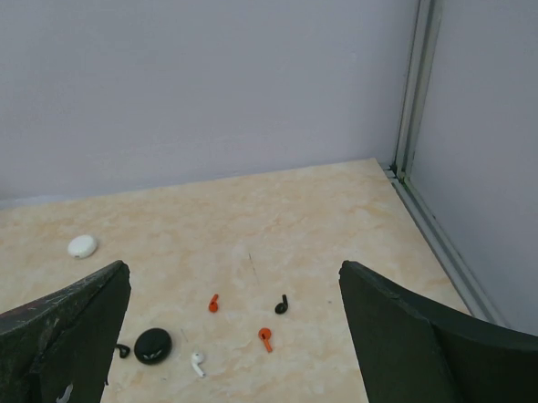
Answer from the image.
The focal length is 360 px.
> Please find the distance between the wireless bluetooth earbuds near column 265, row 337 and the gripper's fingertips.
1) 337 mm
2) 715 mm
1
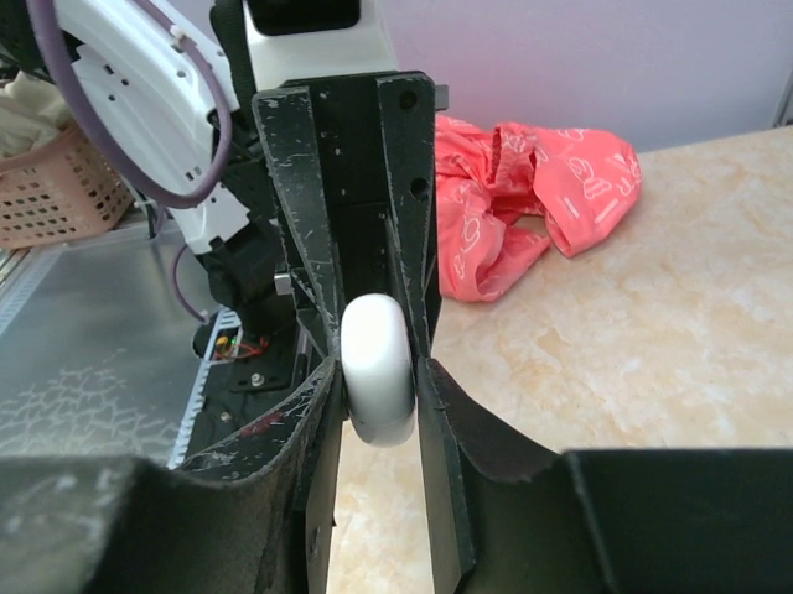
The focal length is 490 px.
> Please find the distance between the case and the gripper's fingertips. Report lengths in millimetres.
15 mm
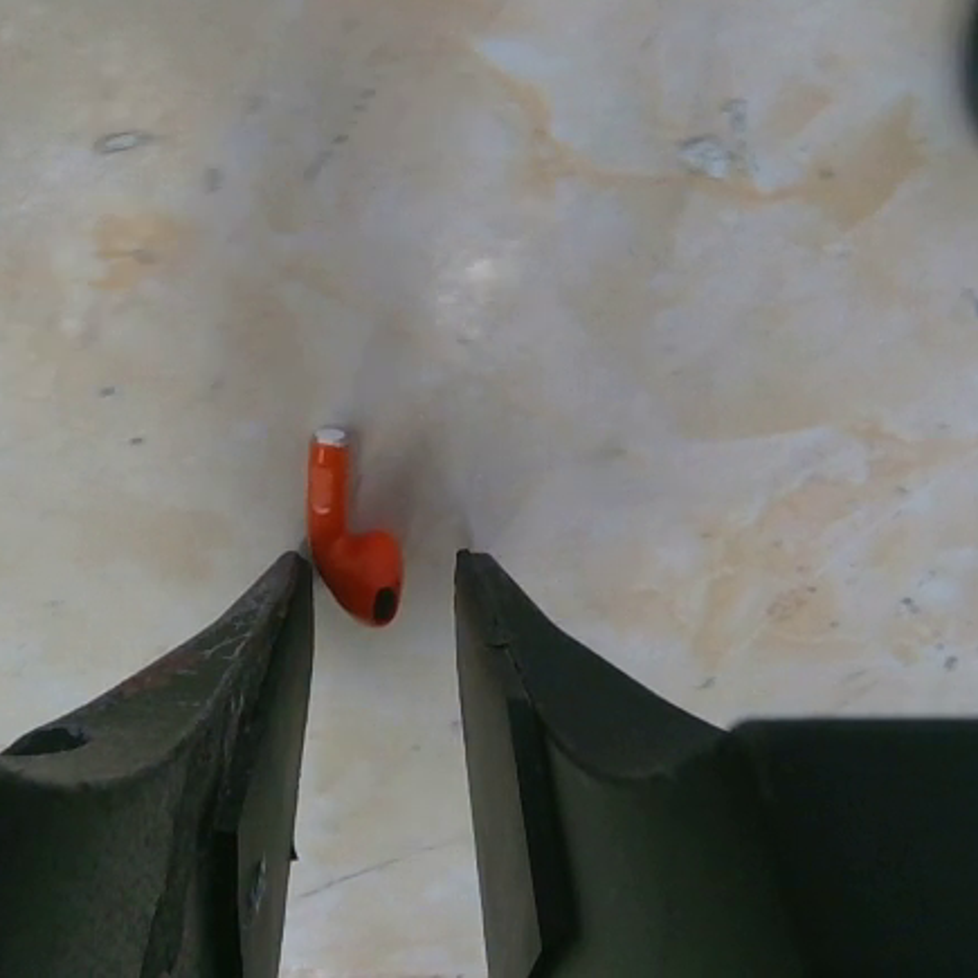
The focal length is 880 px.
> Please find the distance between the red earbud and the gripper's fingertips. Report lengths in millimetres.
8 mm
